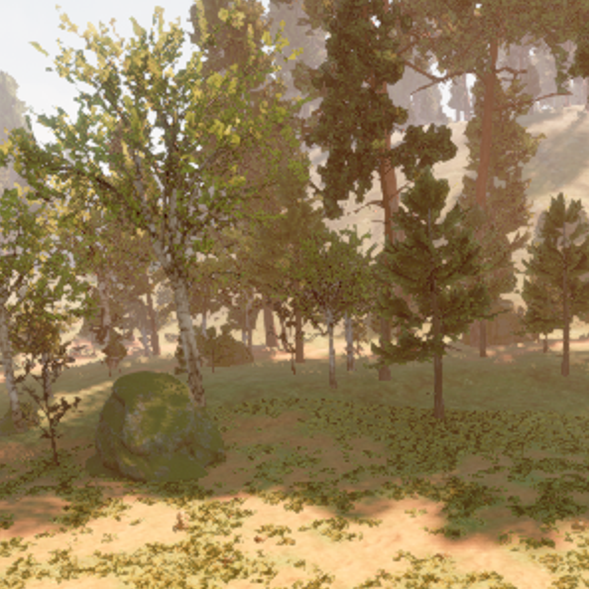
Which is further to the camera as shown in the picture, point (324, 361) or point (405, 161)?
point (324, 361)

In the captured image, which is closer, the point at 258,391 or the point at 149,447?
the point at 149,447

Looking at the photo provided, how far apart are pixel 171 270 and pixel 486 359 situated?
80.8ft

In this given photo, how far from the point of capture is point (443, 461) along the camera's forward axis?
103 feet

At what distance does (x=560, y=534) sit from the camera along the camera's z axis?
21.9 meters

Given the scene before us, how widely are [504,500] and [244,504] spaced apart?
1114 cm

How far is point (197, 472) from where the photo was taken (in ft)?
103

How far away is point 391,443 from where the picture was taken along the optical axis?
112ft

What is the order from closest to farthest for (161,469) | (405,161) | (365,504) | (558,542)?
(558,542), (365,504), (161,469), (405,161)

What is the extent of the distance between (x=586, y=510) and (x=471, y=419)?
12497 millimetres

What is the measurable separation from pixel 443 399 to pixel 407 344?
5.69 meters

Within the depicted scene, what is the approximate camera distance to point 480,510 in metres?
24.7

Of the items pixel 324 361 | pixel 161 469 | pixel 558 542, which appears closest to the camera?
pixel 558 542

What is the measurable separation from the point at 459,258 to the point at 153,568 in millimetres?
22436

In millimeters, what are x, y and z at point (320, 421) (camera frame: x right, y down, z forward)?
(1573, 7726, 36957)

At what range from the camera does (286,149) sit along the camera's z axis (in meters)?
62.5

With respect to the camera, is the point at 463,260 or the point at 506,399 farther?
the point at 506,399

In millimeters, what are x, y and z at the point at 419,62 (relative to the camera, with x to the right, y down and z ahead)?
(12576, -22350, 67447)

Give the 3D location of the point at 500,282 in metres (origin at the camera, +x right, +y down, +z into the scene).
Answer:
(15.32, -0.55, 47.30)

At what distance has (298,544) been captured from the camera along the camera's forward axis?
22417 mm

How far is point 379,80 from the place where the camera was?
136 ft

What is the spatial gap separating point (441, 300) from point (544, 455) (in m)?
11.1

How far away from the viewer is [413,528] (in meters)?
23.6
